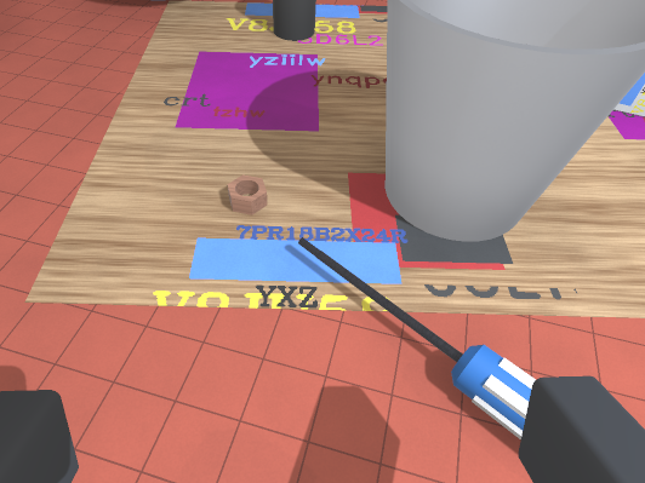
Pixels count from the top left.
**Who's farther from the camera here, the screwdriver @ (472,368) or the nut @ (247,188)?**
The nut.

**What's the length of the vector from the spot at (343,222) to the screwdriver @ (472,368)?**
About 3.4 inches.

**I want to know how far the nut @ (247,188) is from the spot at (506,240).**
About 4.6 inches.

**Guess how far the spot at (57,345) is from the lens.**
About 6.3 inches.

**Depth-wise, the spot at (279,195) or the cup @ (502,96): which comes first?**
The cup @ (502,96).

**How far into the scene is the spot at (343,222), counting from the camera?**
About 8.2 inches.

